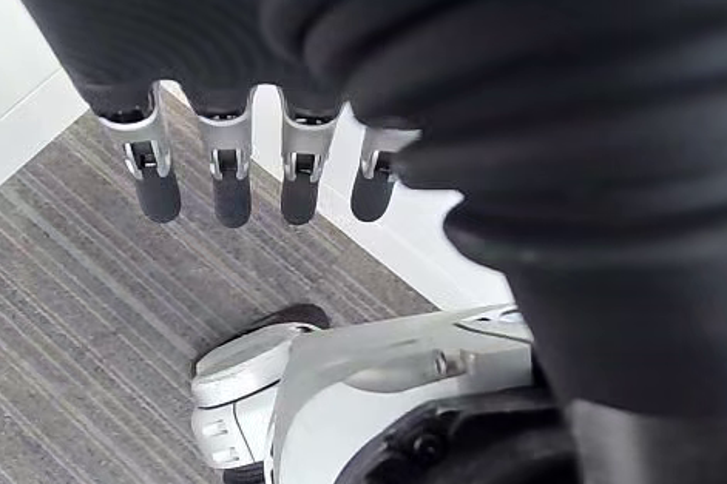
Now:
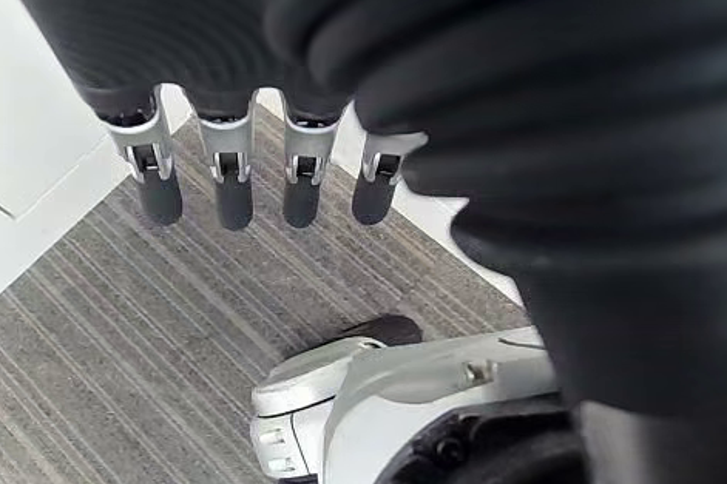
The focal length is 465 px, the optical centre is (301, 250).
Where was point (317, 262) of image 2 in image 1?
[228, 254]
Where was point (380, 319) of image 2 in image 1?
[290, 309]
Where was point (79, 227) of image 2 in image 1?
out of view
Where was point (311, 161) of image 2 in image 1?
on the gripper
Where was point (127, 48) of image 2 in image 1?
on the gripper
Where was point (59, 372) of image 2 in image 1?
out of view
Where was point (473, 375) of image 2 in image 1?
moved
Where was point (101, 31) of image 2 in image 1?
on the gripper
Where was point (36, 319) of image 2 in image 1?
out of view
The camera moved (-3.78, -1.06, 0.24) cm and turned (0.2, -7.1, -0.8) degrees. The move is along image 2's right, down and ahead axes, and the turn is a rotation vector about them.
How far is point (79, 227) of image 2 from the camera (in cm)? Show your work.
Match in image 1: out of view, so can't triangulate
Depth ≈ 60.2 cm
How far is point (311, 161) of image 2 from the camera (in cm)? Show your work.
Match in image 1: it moves with the camera, so can't triangulate
Depth ≈ 17.2 cm
